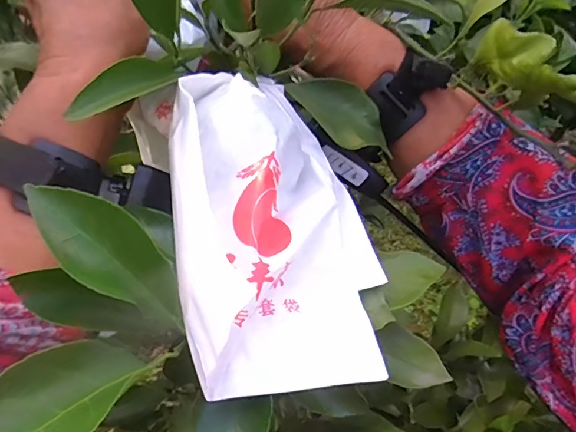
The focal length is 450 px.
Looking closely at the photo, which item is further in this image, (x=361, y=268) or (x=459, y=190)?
(x=459, y=190)

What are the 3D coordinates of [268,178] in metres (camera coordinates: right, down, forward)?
(-0.009, -0.017, 0.210)

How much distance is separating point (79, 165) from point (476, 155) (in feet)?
0.748

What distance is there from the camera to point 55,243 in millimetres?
147

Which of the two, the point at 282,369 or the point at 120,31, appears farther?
the point at 120,31

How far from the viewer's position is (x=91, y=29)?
0.232m

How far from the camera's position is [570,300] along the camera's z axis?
0.879 feet

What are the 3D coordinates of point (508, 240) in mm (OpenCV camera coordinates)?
(142, 16, 296)

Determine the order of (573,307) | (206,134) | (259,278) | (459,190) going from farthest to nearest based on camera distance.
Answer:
1. (459,190)
2. (573,307)
3. (206,134)
4. (259,278)

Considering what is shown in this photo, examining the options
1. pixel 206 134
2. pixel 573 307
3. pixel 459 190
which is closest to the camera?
pixel 206 134

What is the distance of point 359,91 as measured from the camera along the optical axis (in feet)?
0.948

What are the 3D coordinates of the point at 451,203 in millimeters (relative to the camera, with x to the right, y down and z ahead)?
(108, -8, 304)

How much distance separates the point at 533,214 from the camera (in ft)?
0.918

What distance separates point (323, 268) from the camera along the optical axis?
226 mm

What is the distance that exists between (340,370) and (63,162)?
162mm

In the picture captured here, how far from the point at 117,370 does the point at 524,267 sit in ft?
0.869

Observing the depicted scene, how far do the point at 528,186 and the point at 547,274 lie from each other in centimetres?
5.7

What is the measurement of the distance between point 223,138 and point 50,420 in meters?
0.138

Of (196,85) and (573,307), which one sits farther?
(573,307)

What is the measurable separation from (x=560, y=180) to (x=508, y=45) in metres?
0.108

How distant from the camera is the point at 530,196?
28.0 cm

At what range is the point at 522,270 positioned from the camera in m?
0.307

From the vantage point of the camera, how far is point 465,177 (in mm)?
290
